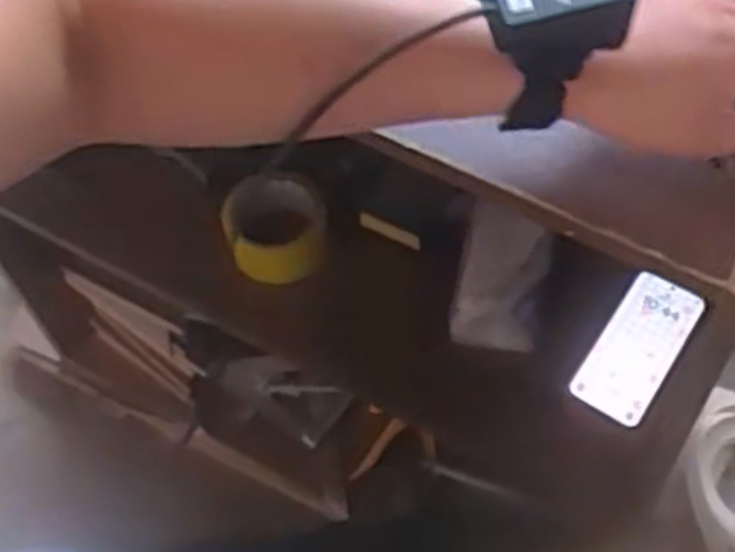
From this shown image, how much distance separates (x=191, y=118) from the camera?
1.647 feet

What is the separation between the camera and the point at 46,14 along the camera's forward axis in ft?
1.414

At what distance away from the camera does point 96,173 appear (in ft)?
3.612

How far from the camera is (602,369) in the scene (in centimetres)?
93.2

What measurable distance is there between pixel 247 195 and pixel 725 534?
814 mm

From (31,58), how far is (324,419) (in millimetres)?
1000

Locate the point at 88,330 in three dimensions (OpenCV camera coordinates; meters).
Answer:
(-0.374, 0.072, 1.454)

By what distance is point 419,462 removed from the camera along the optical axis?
132.5 centimetres

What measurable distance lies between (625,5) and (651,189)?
14.2cm

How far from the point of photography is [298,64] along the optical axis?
0.486 meters

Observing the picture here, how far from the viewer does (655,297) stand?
0.961 metres

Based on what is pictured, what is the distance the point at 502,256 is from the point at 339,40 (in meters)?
0.512

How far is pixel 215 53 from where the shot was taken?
18.78 inches

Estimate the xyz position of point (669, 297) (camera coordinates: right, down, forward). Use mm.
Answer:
(294, 21, 959)

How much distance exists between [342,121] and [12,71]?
0.163 m

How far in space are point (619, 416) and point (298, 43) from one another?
0.557 m

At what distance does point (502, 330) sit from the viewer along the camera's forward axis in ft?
3.152

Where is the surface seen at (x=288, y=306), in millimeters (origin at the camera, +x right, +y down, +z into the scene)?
(-76, 29, 1039)

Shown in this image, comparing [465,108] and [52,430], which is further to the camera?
[52,430]
